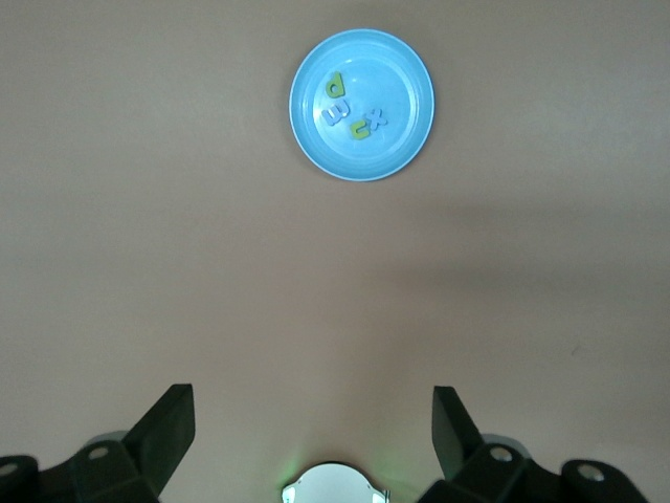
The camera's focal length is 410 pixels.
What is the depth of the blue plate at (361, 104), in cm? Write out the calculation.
Real size ≈ 20.0 cm
Edge pixels: (361, 29), (361, 180)
Size in the image = 180 - 29 = 151 px
Depth = focal length × real size / size in the image = 410 × 20.0 / 151 = 54.3 cm
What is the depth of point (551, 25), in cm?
54.5
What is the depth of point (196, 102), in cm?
58.8
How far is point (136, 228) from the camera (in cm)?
63.8
